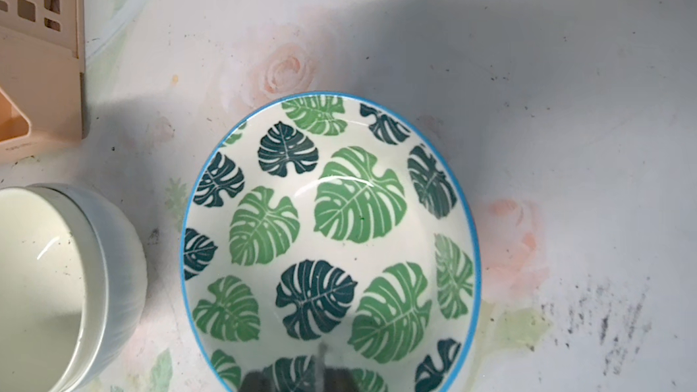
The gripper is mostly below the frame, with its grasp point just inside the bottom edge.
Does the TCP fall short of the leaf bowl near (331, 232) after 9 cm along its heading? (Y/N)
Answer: Y
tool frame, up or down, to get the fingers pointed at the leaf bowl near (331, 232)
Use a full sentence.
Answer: In the tool frame, pointing straight at the leaf bowl near (331, 232) requires the gripper to move down.
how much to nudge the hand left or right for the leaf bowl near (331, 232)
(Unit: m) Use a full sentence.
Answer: The left-right offset of the leaf bowl near (331, 232) with respect to the end effector is 0.021 m right.
